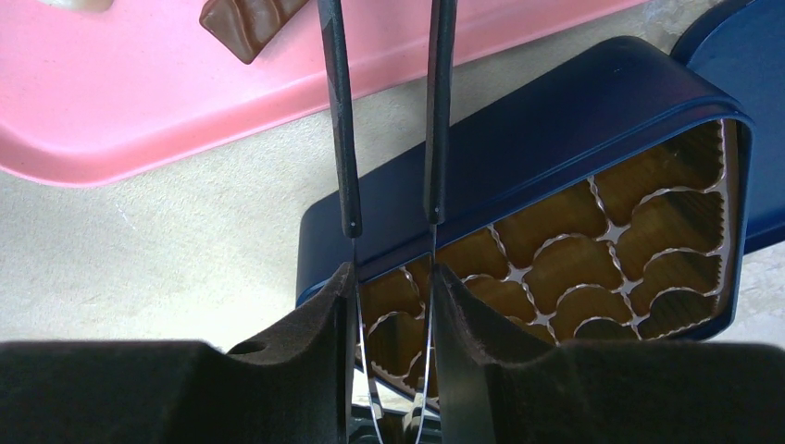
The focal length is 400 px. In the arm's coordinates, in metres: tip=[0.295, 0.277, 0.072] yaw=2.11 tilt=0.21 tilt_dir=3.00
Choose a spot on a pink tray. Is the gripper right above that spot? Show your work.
Pink tray: pixel (129, 92)
Going straight down, the gripper lands at: (395, 268)
Gap right in the image ≈ -0.092 m
Gap up in the image ≈ 0.050 m
Image right, in the arm's axes = (cos(yaw), sin(yaw)) = (cos(2.11), sin(2.11)) = (-0.513, 0.858)
Image up, in the arm's axes = (-sin(yaw), cos(yaw)) = (-0.858, -0.513)
Move = gap right × image right + gap up × image up = -0.092 × (-0.513, 0.858) + 0.050 × (-0.858, -0.513) = (0.004, -0.105) m
New position = tip + move = (0.295, 0.277) + (0.004, -0.105) = (0.299, 0.172) m
Distance to move = √(0.004² + (-0.105)²) = 0.105 m
Lined up (within 0.02 m)? 0.105 ≥ 0.02, so no
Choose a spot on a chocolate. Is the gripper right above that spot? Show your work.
Chocolate: pixel (243, 22)
Going straight down, the gripper lands at: (395, 268)
Gap right in the image ≈ -0.042 m
Gap up in the image ≈ 0.076 m
Image right, in the arm's axes = (cos(yaw), sin(yaw)) = (cos(2.11), sin(2.11)) = (-0.513, 0.858)
Image up, in the arm's axes = (-sin(yaw), cos(yaw)) = (-0.858, -0.513)
Move = gap right × image right + gap up × image up = -0.042 × (-0.513, 0.858) + 0.076 × (-0.858, -0.513) = (-0.044, -0.075) m
New position = tip + move = (0.295, 0.277) + (-0.044, -0.075) = (0.251, 0.202) m
Distance to move = √((-0.044)² + (-0.075)²) = 0.087 m
Lined up (within 0.02 m)? 0.087 ≥ 0.02, so no
